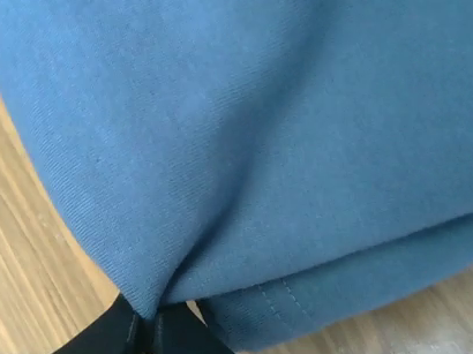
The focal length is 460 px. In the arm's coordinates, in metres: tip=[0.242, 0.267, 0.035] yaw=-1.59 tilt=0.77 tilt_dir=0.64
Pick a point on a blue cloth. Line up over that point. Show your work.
Blue cloth: at (282, 132)
Spot straight below the gripper: (184, 260)
Gap right in the picture ≈ 0.042 m
Gap up in the picture ≈ 0.051 m
Picture right, in the arm's axes = (cos(yaw), sin(yaw)) = (cos(-1.59), sin(-1.59)) = (-0.019, -1.000)
Picture up, in the arm's axes = (-sin(yaw), cos(yaw)) = (1.000, -0.019)
Move = gap right × picture right + gap up × picture up = 0.042 × (-0.019, -1.000) + 0.051 × (1.000, -0.019) = (0.050, -0.043) m
Target = tip + move = (0.242, 0.267) + (0.050, -0.043) = (0.292, 0.224) m
Length of the move = √(0.050² + (-0.043)²) = 0.066 m
Already lined up (within 0.02 m)? 0.066 ≥ 0.02, so no
